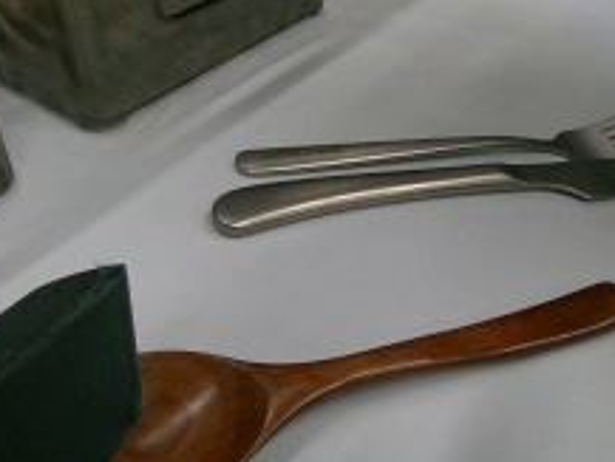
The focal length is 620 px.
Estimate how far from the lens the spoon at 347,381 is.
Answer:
15.9 centimetres.
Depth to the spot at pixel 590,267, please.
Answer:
20.2 centimetres.
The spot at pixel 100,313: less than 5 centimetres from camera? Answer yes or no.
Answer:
No.
